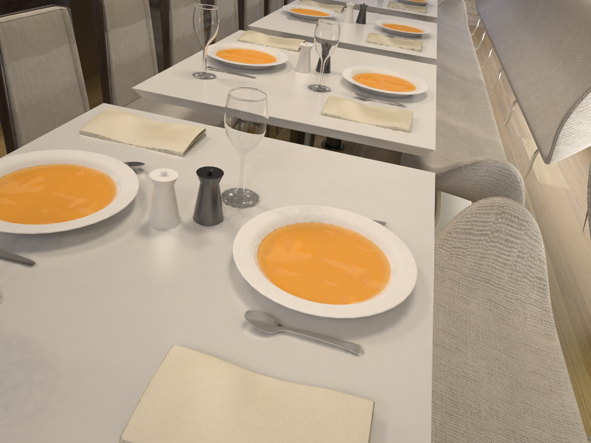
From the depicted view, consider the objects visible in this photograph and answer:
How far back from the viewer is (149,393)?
2.02 ft

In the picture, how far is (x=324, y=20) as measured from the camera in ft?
5.63

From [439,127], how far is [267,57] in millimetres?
885

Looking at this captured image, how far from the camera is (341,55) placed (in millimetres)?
2247

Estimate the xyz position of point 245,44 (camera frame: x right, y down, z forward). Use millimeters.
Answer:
(-203, -634, 2084)

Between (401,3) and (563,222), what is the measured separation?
1987 millimetres

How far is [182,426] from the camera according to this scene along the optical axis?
59 cm

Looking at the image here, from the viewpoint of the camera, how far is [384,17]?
3237 mm

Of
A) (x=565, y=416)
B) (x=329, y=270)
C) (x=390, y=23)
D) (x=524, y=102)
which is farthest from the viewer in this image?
(x=390, y=23)

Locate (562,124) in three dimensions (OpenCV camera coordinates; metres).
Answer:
(0.82, -0.23, 1.56)

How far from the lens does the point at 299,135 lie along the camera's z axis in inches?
79.4

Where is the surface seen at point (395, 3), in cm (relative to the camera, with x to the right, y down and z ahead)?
(71, -140, 364)

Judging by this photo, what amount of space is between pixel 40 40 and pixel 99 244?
1.12m

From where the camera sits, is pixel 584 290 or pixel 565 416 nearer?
pixel 565 416

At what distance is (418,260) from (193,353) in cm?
47

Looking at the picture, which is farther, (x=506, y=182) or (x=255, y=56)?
(x=255, y=56)

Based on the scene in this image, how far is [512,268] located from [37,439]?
3.85 feet

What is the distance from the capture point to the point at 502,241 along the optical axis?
53.8 inches

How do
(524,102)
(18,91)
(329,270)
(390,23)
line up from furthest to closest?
(390,23) → (524,102) → (18,91) → (329,270)

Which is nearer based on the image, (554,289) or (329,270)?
(329,270)

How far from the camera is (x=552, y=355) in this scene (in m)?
1.24

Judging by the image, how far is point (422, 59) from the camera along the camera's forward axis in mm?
2436

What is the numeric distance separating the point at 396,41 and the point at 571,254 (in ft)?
4.44
